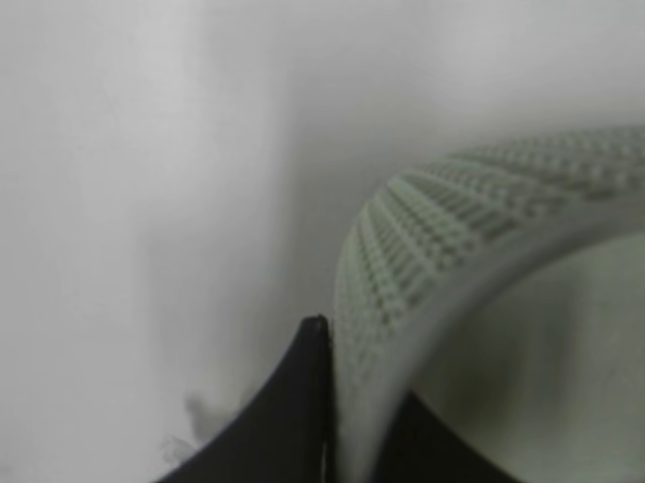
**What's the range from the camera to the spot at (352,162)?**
6.9 inches

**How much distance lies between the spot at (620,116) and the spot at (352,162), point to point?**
3.8 inches

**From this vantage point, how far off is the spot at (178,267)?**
7.2 inches

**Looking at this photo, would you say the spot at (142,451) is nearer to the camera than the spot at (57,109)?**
nope

